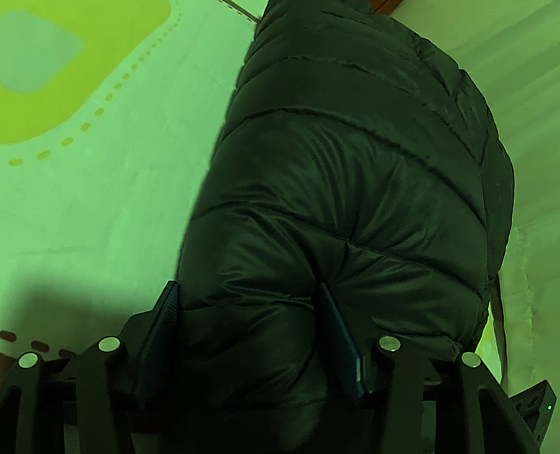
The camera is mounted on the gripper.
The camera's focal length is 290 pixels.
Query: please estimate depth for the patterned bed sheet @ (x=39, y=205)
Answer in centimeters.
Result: 8.2 centimetres
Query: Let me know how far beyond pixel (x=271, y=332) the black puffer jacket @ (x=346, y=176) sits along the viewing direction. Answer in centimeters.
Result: 2.2 centimetres
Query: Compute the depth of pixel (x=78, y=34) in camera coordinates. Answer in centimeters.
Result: 11.1 centimetres
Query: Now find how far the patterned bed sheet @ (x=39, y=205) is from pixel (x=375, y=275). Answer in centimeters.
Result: 13.4 centimetres
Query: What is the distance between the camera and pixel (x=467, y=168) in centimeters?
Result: 13.6 centimetres
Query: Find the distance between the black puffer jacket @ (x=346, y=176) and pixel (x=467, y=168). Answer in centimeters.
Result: 8.5 centimetres
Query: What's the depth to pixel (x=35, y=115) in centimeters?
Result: 8.7 centimetres
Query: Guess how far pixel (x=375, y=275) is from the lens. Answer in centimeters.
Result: 10.8 centimetres
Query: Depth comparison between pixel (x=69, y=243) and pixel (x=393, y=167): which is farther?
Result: pixel (x=393, y=167)
